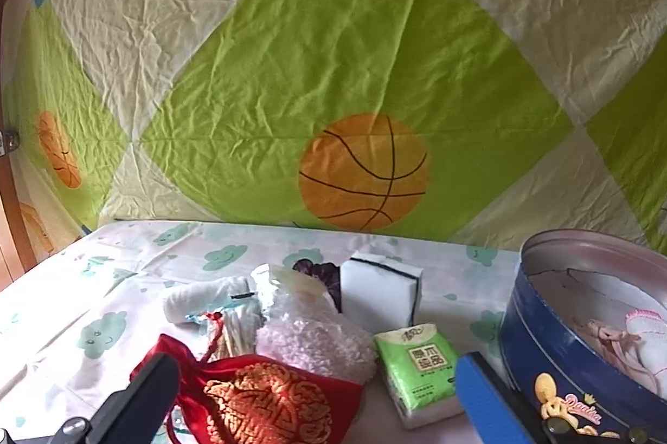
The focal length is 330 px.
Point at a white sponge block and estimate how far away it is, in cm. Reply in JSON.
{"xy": [383, 294], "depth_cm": 23.3}
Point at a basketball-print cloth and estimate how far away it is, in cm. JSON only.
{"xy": [364, 53], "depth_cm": 28.5}
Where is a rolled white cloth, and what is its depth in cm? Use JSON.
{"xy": [201, 302], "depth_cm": 26.1}
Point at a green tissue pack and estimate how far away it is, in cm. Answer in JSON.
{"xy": [418, 370], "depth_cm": 18.6}
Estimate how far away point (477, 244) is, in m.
0.39
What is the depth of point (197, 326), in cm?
27.1
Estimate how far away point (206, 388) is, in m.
0.16
